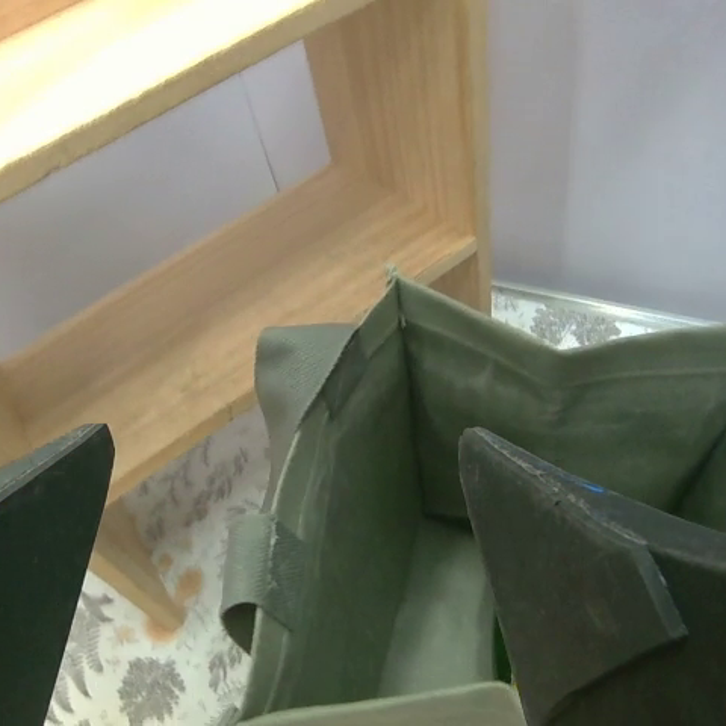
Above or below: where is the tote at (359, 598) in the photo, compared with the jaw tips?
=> Below
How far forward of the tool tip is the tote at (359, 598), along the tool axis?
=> About 50mm
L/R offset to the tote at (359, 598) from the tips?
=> Right: 47mm
